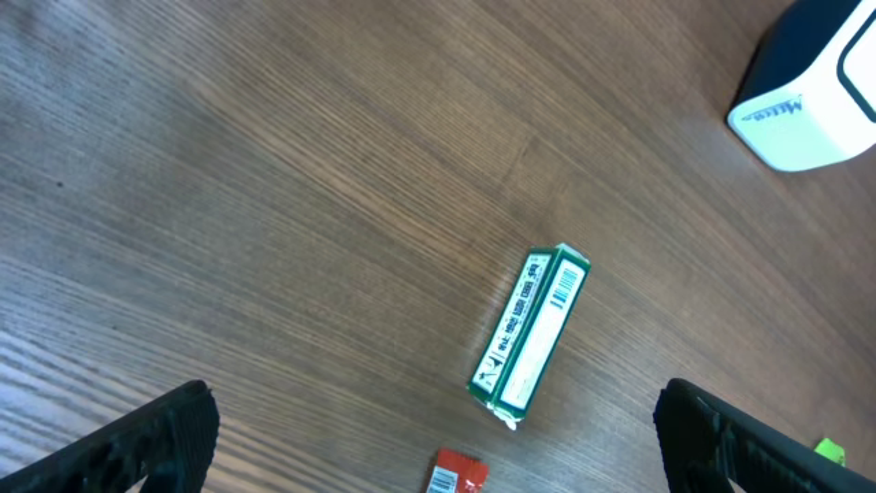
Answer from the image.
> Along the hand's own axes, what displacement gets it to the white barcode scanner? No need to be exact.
25 centimetres right, then 2 centimetres up, then 25 centimetres forward
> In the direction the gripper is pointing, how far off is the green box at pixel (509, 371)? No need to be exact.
Approximately 11 centimetres
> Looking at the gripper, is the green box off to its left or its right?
Right
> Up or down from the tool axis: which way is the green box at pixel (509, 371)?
Down
